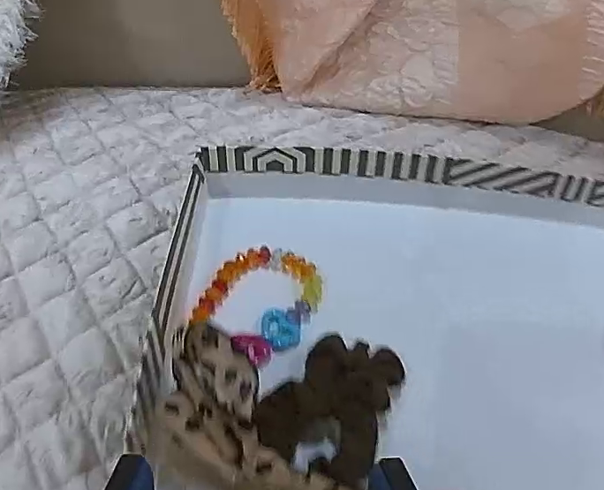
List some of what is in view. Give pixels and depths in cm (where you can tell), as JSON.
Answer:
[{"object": "leopard-print bow", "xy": [217, 419], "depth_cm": 18.9}, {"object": "brown scrunchie", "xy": [341, 397], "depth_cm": 21.2}, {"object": "rainbow bead bracelet", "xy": [266, 305]}, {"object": "striped-rim tray", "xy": [442, 174], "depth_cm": 31.9}]

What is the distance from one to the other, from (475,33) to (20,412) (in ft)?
1.277

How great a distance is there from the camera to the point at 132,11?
1.462ft

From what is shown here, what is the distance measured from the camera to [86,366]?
0.249 metres

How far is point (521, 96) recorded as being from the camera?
15.47 inches

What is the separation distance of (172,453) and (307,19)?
32.8cm

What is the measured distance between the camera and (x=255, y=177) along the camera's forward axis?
0.324 m

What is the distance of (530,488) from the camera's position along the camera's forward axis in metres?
0.207

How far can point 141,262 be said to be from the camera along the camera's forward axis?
0.299 m

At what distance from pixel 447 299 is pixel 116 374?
0.569 feet

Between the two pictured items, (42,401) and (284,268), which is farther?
(284,268)

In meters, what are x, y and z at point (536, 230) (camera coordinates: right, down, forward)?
(0.148, -0.014, 0.325)

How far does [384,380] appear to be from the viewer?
0.228 metres

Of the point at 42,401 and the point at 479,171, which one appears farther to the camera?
the point at 479,171

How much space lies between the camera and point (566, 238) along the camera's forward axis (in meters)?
0.322

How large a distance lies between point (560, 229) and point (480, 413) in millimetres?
156

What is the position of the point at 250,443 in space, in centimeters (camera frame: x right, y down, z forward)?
(-1.8, 7.2, 18.8)

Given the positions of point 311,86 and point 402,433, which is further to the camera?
point 311,86
